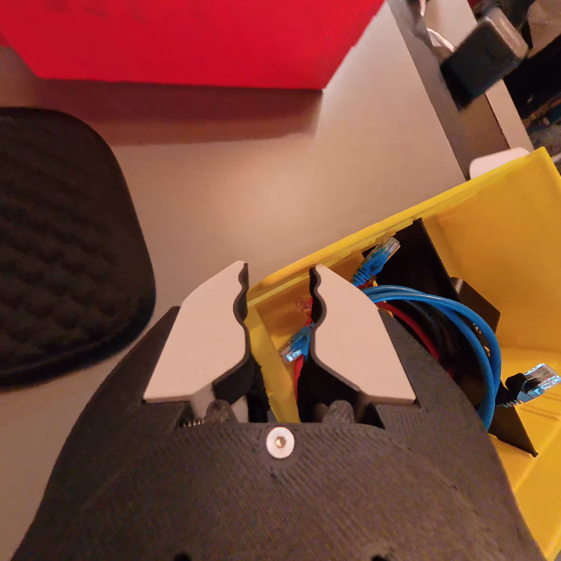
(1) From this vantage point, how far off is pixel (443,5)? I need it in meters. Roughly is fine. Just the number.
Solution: 0.38
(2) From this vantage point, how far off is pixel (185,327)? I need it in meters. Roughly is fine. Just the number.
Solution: 0.08
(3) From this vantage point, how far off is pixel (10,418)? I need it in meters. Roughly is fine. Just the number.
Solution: 0.15
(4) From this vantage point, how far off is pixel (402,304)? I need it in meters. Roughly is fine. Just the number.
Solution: 0.21
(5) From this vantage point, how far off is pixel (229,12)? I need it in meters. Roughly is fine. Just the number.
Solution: 0.17
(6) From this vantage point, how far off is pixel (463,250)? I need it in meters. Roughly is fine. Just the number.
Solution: 0.27
